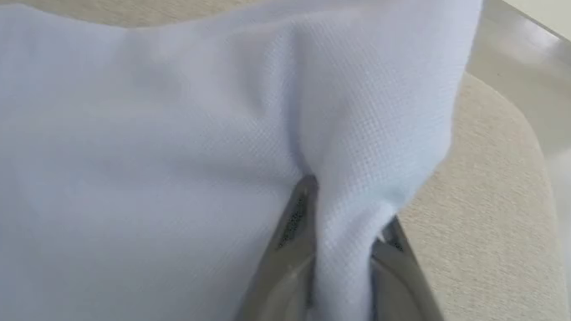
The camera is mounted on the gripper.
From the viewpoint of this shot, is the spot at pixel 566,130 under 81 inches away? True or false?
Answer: True.
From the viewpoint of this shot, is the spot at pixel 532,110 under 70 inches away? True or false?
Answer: True.
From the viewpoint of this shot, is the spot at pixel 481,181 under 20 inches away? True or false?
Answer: True.
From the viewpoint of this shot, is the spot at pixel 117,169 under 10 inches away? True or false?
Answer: True.
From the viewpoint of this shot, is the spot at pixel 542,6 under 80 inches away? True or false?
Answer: True.
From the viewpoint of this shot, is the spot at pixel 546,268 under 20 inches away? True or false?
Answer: True.
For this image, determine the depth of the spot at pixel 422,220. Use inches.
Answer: 10.9 inches.
